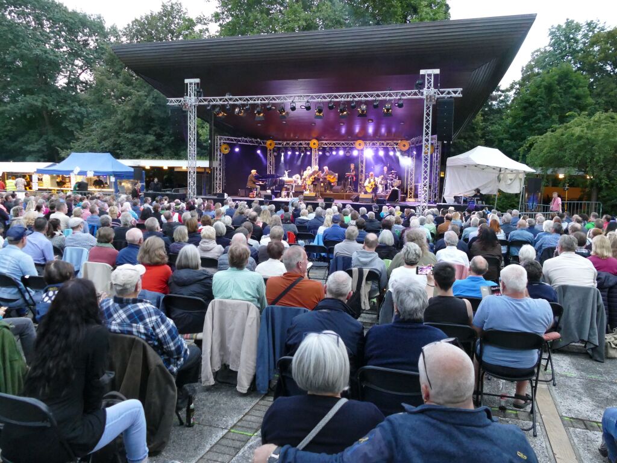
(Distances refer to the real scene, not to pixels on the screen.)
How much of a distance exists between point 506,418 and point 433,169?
52.5 feet

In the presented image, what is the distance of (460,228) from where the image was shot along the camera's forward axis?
8664 mm

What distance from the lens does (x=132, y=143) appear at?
98.0 feet

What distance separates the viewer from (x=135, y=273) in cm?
283

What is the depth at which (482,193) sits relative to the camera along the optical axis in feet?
54.0

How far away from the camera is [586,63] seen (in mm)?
27891

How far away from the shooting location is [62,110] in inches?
1344

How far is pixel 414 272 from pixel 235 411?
199 cm

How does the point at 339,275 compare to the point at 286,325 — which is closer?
the point at 339,275

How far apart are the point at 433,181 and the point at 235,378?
15.8m

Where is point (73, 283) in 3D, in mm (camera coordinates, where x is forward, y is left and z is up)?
(2158, 1126, -247)

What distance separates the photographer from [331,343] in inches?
67.0

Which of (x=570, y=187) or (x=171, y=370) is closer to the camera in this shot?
(x=171, y=370)

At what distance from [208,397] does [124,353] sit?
3.80 feet

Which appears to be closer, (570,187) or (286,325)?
(286,325)

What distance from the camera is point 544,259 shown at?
257 inches

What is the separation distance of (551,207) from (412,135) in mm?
7327

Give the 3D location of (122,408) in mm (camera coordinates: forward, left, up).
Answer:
(2283, 944, -898)

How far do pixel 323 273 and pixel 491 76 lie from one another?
998cm

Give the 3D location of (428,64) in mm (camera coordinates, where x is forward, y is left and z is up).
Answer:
(13320, -3542, 4934)

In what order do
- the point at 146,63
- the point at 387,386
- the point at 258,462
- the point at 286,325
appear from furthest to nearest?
1. the point at 146,63
2. the point at 286,325
3. the point at 387,386
4. the point at 258,462

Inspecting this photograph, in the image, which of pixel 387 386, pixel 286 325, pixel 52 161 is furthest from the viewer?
pixel 52 161

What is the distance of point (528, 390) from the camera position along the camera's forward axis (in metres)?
3.98
